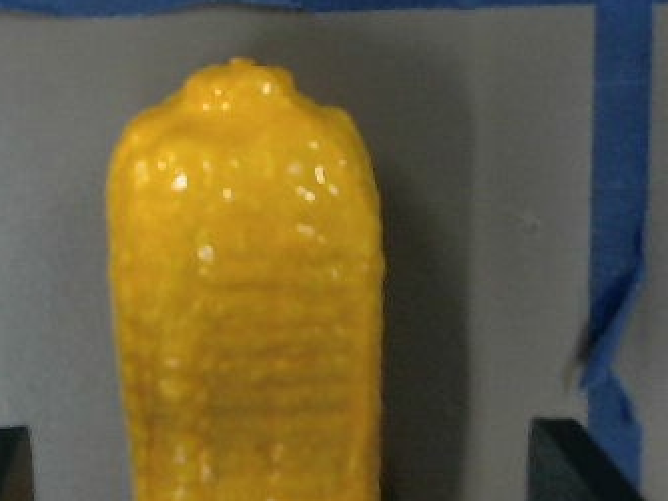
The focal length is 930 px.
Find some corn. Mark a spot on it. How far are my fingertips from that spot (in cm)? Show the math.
Where the fingertips would meet: at (275, 455), depth ≈ 16.0 cm
Corn: at (245, 221), depth ≈ 12.8 cm
Ahead = object depth − fingertip depth = 12.8 − 16.0 = -3.2 cm
Right of the fingertips ≈ -0.6 cm
Down from the fingertips ≈ -4.4 cm
Total distance = √(ahead² + right² + down²) = √((-3.2)² + (-0.6)² + (-4.4)²) = 5.5 cm
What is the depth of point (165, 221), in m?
0.129
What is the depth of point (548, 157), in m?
0.163
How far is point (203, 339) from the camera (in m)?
0.130
